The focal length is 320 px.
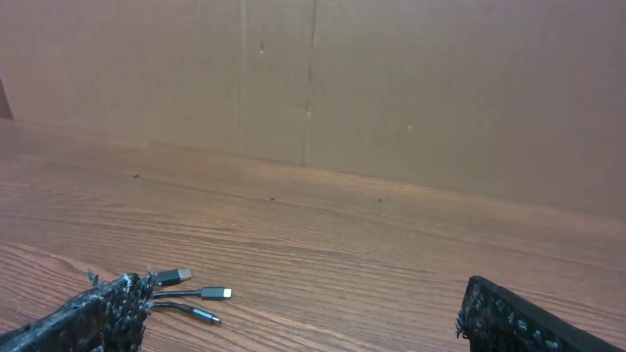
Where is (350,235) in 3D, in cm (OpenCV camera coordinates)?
(5.7, 8.6, 45.0)

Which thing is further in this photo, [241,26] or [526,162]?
[241,26]

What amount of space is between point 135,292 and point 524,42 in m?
0.607

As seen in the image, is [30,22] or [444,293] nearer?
[444,293]

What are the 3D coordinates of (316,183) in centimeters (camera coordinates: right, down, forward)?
(1.1, 1.7, 60.0)

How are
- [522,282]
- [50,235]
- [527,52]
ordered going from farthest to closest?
1. [527,52]
2. [50,235]
3. [522,282]

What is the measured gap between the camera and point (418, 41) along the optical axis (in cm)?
53.2

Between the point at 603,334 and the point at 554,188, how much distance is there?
12.10 inches

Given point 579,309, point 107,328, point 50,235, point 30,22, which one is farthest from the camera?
point 30,22

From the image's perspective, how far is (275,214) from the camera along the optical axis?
489 mm

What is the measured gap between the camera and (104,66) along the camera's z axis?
2.339ft

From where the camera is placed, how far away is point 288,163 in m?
0.677

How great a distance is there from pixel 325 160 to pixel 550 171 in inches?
15.79

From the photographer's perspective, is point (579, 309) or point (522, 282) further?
point (522, 282)

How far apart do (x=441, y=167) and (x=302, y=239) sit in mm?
318

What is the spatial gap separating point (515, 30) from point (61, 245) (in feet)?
2.342

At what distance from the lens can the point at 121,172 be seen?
595 millimetres

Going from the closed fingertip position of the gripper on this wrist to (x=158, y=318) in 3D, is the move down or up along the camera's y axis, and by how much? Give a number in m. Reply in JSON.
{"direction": "down", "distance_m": 0.106}

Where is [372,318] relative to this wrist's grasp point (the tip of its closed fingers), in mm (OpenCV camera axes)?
(63, 111, 225)

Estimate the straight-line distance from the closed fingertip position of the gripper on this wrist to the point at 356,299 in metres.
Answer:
0.271

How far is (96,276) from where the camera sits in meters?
0.343

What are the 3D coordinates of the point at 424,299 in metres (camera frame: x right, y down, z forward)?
(0.125, 0.138, 0.347)

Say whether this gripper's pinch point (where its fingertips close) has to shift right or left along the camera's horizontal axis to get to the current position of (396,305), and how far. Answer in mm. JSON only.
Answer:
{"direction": "right", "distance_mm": 92}

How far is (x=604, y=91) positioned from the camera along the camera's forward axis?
486mm

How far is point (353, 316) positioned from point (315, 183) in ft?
1.010

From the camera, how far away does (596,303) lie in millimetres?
354

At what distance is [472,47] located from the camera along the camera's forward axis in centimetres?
51.3
